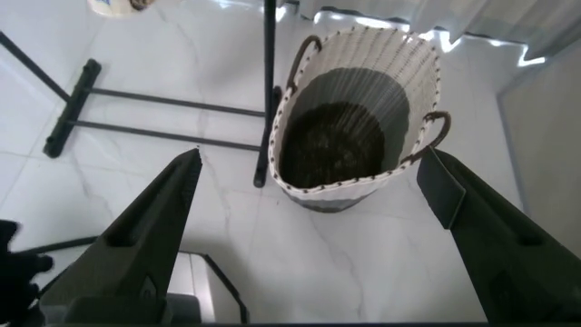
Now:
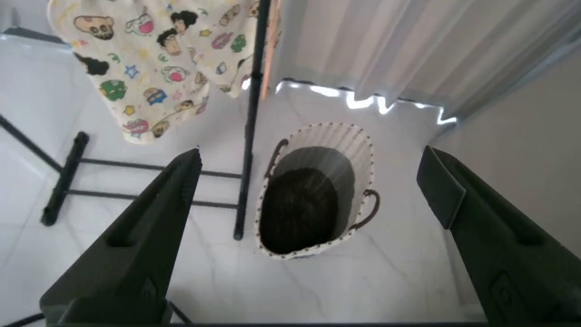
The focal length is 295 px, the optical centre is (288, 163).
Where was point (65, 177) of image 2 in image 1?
[72, 107]
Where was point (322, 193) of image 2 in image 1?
[365, 136]
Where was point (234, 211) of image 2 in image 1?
[256, 153]
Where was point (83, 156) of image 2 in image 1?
[95, 86]
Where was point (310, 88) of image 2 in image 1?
[356, 20]
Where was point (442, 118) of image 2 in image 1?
[525, 58]
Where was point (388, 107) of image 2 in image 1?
[452, 43]
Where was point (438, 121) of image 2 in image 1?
[519, 62]
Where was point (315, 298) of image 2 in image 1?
[349, 262]
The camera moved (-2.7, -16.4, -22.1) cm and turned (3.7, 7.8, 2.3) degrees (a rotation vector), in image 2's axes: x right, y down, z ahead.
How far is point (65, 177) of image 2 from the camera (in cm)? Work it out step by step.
In image 1: (72, 107)
Lens distortion: small
With the camera's turn undone = (72, 107) rotated by (-3.7, -7.8, -2.3) degrees = (4, 131)
Disparity in x = 4 - 65 = -61 px
Pixels from centre = 4 - 288 = -284 px
Depth = (focal length · move right - pixels from centre · move ahead) / disparity = (295 · (-2.7) - (-284) · (-22.1)) / (-61) = (-796.5 - 6276.4) / (-61) = -7072.9 / (-61) = 115.9 cm
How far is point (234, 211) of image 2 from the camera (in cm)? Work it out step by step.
In image 1: (256, 153)
Lens distortion: small
With the camera's turn undone = (256, 153) rotated by (-3.7, -7.8, -2.3) degrees = (214, 174)
Disparity in y = 174 - 211 = -37 px
Pixels from centre = 174 - 163 = 11 px
Depth = (focal length · move down - pixels from centre · move ahead) / disparity = (295 · (-16.4) - 11 · (-22.1)) / (-37) = (-4838 - (-243.1)) / (-37) = -4594.9 / (-37) = 124.2 cm
